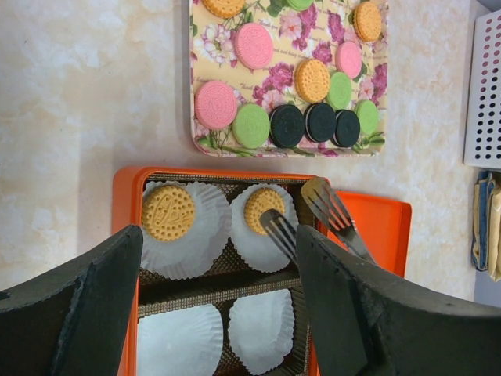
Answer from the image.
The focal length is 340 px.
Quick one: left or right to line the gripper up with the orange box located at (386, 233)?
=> Right
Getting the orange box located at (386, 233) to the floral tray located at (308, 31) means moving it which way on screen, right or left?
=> Left
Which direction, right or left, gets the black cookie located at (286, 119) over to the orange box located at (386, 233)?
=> Right
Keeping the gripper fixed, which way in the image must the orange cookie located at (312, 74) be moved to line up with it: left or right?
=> Left
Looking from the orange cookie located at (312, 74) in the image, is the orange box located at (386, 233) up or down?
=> Down
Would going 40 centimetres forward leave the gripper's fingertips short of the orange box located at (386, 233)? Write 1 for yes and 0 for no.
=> 0
